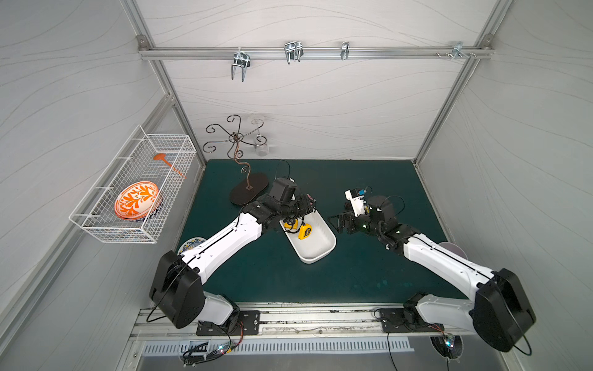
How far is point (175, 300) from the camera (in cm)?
41.5
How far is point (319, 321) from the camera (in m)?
0.760
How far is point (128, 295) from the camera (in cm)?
71.7
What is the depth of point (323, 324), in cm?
75.4
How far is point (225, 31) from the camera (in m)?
0.790
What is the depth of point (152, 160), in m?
0.792
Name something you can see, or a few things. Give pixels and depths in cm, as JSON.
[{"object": "orange spatula", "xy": [158, 156], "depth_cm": 79.4}, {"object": "copper wire stand", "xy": [257, 183], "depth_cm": 108.8}, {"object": "orange patterned plate", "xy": [138, 200], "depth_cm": 65.1}, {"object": "metal bracket", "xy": [457, 51], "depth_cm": 78.5}, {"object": "metal hook", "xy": [241, 59], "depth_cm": 79.6}, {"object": "aluminium top rail", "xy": [146, 52], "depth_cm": 78.0}]
